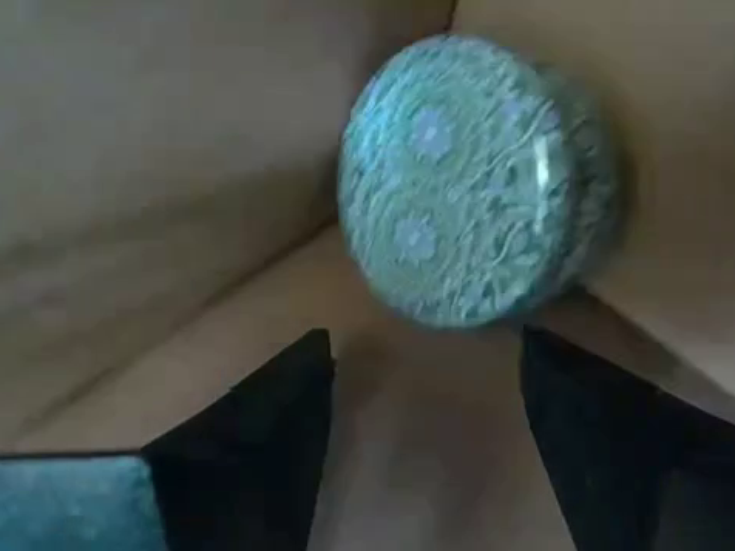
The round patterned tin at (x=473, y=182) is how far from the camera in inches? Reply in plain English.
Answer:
In this image, the depth of the round patterned tin at (x=473, y=182) is roughly 4.2 inches.
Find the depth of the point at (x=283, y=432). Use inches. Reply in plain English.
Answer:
Along the camera's viewing axis, the point at (x=283, y=432) is 2.7 inches out.
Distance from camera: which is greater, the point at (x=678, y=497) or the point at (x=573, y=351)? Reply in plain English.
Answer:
Between the point at (x=573, y=351) and the point at (x=678, y=497), the one that lies farther from the camera is the point at (x=573, y=351).
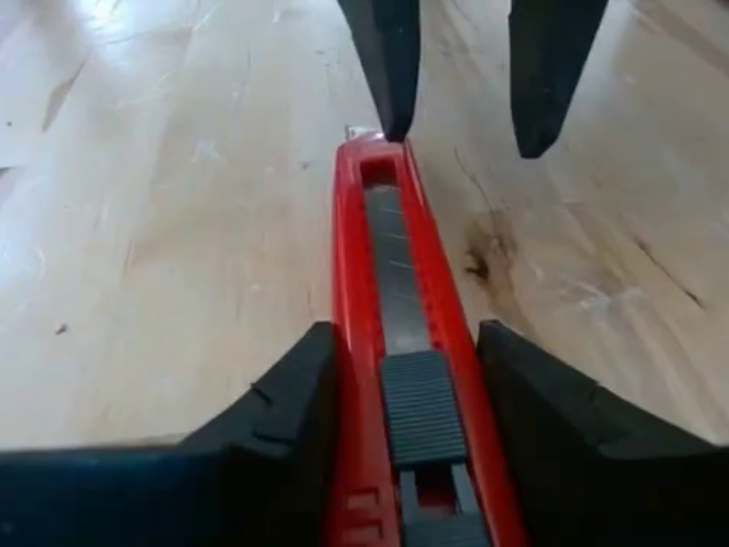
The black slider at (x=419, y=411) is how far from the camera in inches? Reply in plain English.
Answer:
In this image, the depth of the black slider at (x=419, y=411) is roughly 3.4 inches.
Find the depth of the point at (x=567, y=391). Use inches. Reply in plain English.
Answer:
Along the camera's viewing axis, the point at (x=567, y=391) is 3.0 inches out.
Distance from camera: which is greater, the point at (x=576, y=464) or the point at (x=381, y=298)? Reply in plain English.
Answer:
Between the point at (x=381, y=298) and the point at (x=576, y=464), the one that lies farther from the camera is the point at (x=381, y=298).
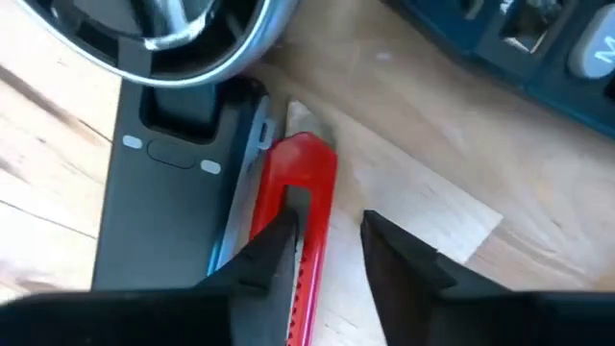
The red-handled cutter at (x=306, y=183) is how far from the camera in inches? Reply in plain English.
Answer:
In this image, the depth of the red-handled cutter at (x=306, y=183) is roughly 3.8 inches.
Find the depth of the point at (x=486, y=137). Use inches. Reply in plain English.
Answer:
Along the camera's viewing axis, the point at (x=486, y=137) is 3.8 inches out.
